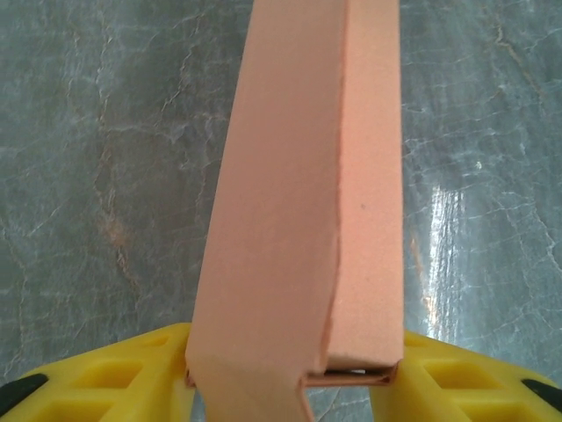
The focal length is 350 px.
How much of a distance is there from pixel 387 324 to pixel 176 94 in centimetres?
18.8

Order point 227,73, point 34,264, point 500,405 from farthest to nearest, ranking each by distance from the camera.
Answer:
point 227,73 → point 34,264 → point 500,405

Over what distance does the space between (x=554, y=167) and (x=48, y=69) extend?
319 mm

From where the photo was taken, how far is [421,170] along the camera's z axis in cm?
20.9

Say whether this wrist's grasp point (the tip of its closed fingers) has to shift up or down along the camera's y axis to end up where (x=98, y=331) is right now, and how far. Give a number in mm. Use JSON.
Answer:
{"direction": "down", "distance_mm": 27}

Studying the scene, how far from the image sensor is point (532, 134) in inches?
8.66

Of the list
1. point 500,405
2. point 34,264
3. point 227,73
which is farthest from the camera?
point 227,73

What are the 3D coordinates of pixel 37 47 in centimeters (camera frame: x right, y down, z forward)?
(-14.7, -10.0, 20.9)

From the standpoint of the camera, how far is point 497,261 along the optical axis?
0.20m

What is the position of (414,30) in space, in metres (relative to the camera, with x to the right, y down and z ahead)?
(0.093, -0.123, 0.232)

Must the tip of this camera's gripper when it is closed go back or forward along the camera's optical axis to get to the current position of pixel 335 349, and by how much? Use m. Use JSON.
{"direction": "back", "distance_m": 0.030}

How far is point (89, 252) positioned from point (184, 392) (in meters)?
0.13

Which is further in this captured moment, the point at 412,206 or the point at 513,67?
the point at 513,67

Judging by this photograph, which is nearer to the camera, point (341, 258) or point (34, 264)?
point (341, 258)

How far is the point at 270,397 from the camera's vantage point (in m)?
0.07

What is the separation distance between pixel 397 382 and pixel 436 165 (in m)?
0.17

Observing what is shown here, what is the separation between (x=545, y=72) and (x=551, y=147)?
0.179 ft

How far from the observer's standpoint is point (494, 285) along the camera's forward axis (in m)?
0.20

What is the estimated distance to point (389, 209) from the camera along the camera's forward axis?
0.252ft

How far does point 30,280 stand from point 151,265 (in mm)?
62

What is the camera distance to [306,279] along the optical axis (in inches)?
2.75

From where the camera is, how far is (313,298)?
68mm

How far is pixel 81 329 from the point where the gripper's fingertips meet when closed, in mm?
133

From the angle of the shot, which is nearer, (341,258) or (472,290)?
(341,258)

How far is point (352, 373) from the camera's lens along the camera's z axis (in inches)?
2.63

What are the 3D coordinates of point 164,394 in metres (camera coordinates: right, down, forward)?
(-0.022, 0.036, 0.068)

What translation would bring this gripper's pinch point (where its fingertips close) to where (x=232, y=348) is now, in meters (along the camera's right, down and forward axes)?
(-0.010, -0.007, -0.025)
